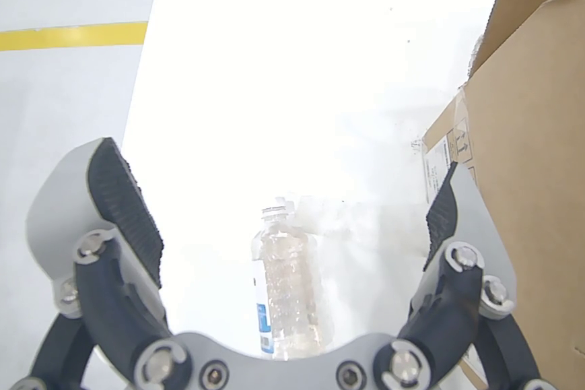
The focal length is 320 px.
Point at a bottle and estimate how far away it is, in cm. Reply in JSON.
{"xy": [289, 331], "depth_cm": 36.7}
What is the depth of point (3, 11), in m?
1.405
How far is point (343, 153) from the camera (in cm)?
40.5
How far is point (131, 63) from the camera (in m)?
1.222
